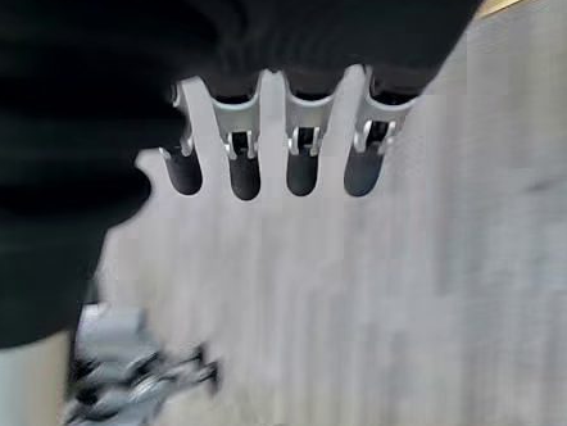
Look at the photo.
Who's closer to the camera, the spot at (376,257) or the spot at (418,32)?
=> spot at (418,32)
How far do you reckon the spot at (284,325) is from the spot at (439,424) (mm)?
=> 576
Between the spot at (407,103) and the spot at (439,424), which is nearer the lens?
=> spot at (407,103)
